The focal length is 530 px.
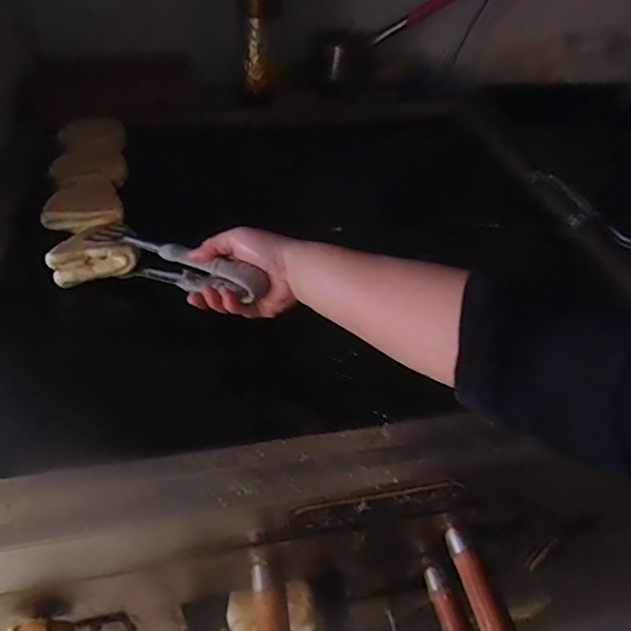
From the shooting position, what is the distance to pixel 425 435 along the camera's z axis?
0.477m

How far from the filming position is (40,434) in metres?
0.617

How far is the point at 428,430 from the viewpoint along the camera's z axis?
47.8 centimetres

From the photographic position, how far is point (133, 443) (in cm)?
65.0

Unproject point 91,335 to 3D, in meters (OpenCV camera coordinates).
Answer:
(-0.270, 0.024, 0.636)

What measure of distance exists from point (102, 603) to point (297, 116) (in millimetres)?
955

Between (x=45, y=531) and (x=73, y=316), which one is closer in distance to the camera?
(x=45, y=531)

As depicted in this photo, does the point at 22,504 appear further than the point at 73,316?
No

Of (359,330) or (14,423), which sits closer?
(359,330)

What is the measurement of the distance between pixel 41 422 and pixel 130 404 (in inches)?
3.93

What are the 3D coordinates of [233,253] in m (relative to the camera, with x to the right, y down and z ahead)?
(-0.079, -0.060, 0.508)

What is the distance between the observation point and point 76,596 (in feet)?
1.630

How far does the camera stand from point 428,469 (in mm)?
470

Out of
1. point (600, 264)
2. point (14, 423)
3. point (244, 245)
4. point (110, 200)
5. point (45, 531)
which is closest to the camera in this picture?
point (45, 531)

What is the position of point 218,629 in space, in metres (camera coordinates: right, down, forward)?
(-0.112, 0.361, 0.606)

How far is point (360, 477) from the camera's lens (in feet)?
1.521

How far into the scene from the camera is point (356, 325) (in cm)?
47.2

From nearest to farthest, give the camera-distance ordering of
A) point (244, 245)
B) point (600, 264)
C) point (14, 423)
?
point (244, 245)
point (14, 423)
point (600, 264)

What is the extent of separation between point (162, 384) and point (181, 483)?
238 millimetres

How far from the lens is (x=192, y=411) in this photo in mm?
666

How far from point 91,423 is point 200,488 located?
0.853 ft

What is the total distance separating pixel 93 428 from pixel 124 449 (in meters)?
0.044

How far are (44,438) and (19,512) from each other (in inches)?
8.79
